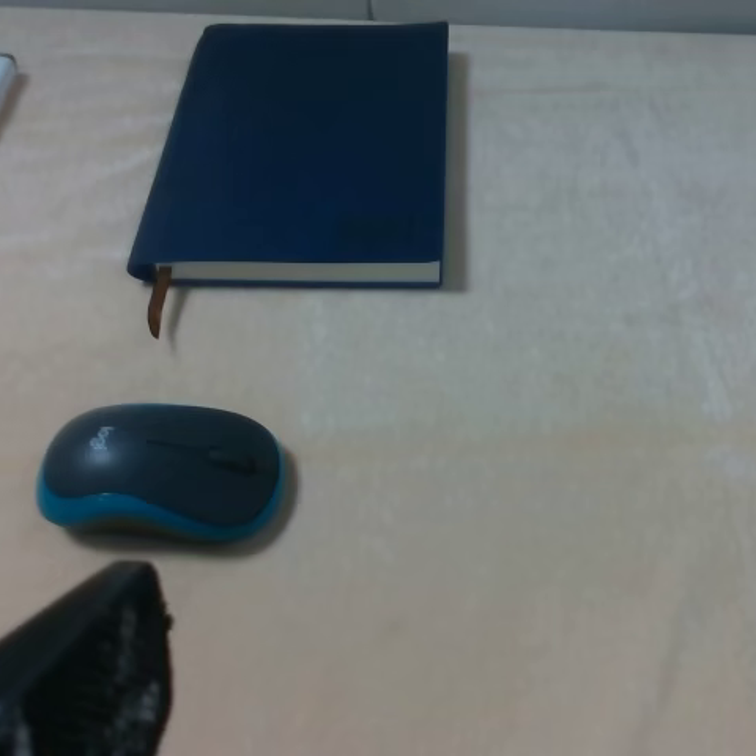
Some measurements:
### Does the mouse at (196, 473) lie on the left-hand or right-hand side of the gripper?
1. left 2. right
1

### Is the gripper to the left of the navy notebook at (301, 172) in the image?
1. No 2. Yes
1

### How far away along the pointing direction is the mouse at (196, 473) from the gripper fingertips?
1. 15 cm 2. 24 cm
2

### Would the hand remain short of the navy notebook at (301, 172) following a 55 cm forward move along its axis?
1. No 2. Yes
1

